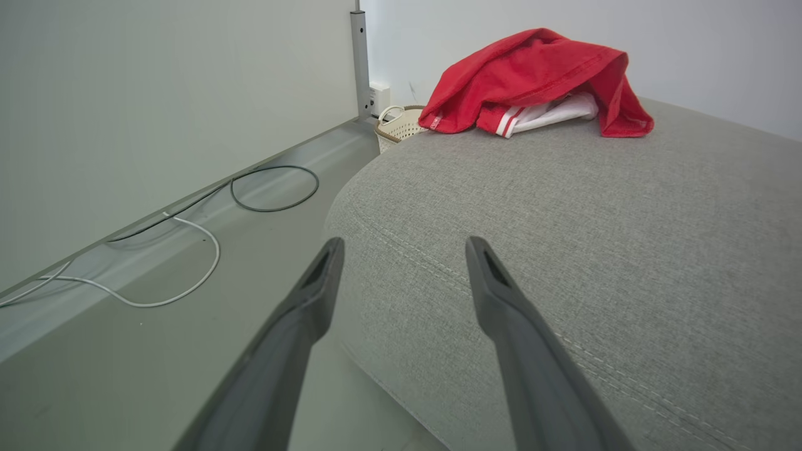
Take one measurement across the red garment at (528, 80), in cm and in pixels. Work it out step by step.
True span ≈ 18.5 cm
Opposite edges: (441, 79), (628, 83)
Apparent span = √((628 - 441)² + (83 - 79)²) = 187 px
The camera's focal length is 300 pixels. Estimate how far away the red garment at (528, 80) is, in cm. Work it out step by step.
Distance from the camera = focal length · true span / apparent span = 300 · 18.5 / 187 = 29.7 cm
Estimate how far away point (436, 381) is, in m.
0.24
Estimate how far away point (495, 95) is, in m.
0.30
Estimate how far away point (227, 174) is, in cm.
65.2
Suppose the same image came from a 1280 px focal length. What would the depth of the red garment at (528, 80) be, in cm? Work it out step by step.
Distance from the camera = focal length · true span / apparent span = 1280 · 18.5 / 187 = 126.6 cm
